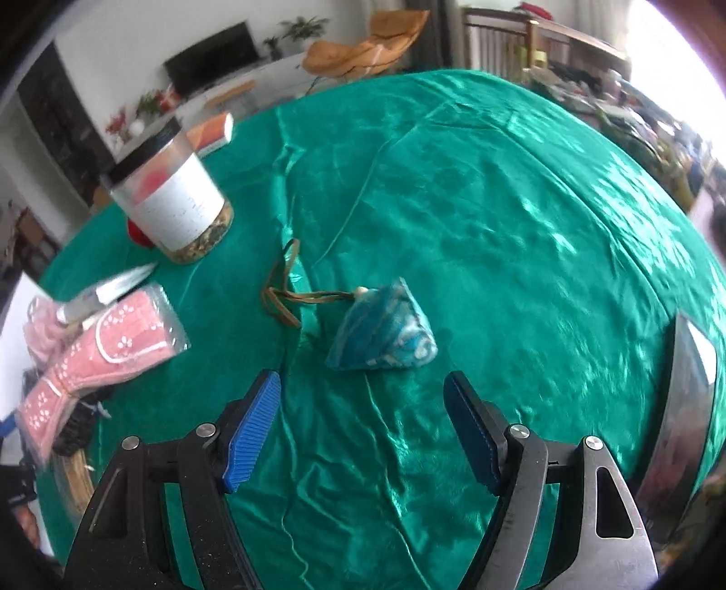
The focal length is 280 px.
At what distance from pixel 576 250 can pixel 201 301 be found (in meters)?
0.300

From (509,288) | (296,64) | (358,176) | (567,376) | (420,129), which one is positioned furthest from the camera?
(296,64)

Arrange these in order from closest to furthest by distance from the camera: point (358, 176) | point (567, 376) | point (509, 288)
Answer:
point (567, 376)
point (509, 288)
point (358, 176)

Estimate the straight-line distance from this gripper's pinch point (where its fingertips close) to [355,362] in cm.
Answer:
1.4

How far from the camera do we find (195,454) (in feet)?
0.191

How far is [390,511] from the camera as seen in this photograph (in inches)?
4.30

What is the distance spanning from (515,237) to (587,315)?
0.257 ft

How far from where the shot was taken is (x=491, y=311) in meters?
0.157

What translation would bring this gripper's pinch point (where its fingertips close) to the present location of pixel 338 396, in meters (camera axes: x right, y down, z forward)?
(-0.013, 0.016, 0.017)

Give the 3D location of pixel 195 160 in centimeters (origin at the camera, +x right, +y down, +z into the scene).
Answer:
(-13.9, -11.8, 18.7)

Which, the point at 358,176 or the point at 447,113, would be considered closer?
the point at 358,176

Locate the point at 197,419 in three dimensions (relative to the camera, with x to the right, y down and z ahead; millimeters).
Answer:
(-107, 79, 150)

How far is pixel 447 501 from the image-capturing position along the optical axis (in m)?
0.107

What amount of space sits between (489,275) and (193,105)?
2.838m

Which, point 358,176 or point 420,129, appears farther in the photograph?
point 420,129

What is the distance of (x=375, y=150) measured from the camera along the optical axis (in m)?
0.268

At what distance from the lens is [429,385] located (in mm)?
141

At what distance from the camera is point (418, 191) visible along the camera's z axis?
0.222m

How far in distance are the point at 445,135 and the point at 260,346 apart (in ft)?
0.945

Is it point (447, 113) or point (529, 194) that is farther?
point (447, 113)

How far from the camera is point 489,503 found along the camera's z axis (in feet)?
0.333

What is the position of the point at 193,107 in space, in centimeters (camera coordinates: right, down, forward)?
(-150.8, -174.5, 175.7)

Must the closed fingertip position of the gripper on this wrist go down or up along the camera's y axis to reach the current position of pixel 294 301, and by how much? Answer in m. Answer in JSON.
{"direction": "up", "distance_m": 0.036}

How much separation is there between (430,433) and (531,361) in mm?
71

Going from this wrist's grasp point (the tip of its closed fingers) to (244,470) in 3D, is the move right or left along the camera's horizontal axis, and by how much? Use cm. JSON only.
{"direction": "left", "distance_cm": 3.6}

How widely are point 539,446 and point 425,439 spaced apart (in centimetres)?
7.5

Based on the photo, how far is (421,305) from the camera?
16.8cm
